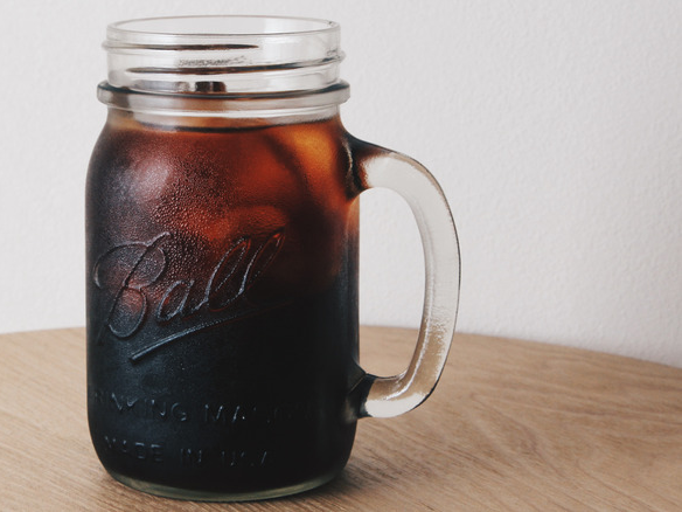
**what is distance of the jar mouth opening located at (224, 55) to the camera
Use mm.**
approx. 532 mm

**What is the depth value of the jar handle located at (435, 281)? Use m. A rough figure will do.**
approx. 0.56 m

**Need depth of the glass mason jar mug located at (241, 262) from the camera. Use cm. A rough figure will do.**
approx. 53 cm

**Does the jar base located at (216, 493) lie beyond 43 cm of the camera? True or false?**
true

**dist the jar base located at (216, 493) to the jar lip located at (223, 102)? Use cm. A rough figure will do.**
approx. 11 cm

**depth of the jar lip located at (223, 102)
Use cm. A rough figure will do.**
approx. 53 cm

